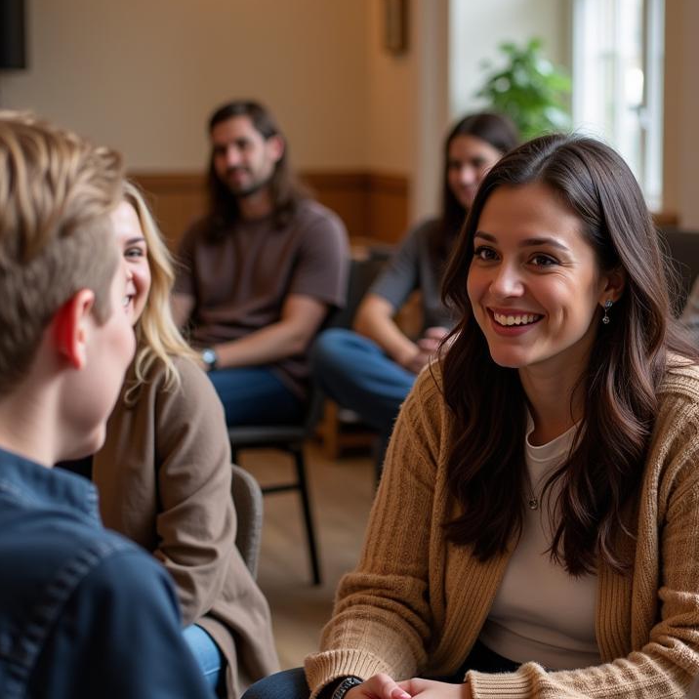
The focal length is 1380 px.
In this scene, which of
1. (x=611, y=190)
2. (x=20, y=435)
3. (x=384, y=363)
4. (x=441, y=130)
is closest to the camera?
(x=20, y=435)

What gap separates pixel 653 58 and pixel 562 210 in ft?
12.5

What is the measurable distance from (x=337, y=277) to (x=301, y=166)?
3.07 m

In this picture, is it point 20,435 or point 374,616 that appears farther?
point 374,616

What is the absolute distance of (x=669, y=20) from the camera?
4560 millimetres

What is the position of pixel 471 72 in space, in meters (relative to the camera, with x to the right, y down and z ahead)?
(0.53, -1.21, 6.01)

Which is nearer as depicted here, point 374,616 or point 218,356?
point 374,616

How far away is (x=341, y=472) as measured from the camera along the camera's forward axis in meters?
5.60

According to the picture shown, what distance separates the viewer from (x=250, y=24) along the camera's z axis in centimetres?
710

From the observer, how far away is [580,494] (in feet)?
5.68

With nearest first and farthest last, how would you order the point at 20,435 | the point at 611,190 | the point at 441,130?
the point at 20,435, the point at 611,190, the point at 441,130

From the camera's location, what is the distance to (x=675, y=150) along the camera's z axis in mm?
4555

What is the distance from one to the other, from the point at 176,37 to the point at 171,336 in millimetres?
5149

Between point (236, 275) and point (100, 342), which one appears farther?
point (236, 275)

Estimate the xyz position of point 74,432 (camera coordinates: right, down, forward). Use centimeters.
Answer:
(-21, 6, 108)

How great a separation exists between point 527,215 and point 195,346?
264 centimetres

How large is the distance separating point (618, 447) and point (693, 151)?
2955mm

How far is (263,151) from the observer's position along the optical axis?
4.43 m

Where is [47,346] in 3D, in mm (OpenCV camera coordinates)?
(-221, -3, 1020)

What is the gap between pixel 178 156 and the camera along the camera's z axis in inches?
280

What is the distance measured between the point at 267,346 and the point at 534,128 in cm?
181

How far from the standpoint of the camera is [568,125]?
557cm

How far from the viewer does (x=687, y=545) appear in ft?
5.33
